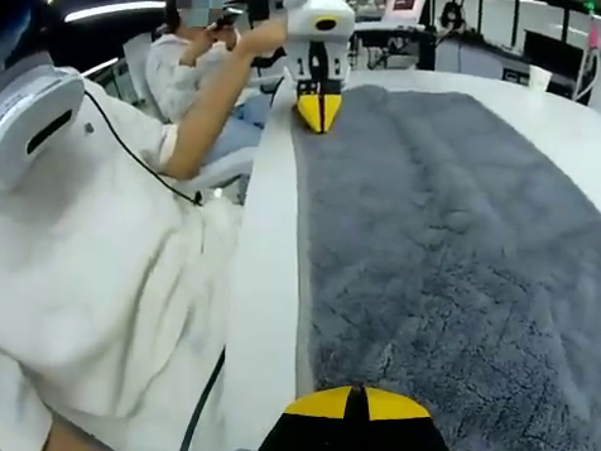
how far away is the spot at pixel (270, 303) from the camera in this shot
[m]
0.158 m

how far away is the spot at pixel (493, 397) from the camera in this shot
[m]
0.082 m

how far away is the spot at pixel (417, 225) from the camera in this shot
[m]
0.173 m

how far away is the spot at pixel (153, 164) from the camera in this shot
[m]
0.415 m

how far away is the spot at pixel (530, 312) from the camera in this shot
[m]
0.104 m

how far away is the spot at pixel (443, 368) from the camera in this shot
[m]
0.101 m

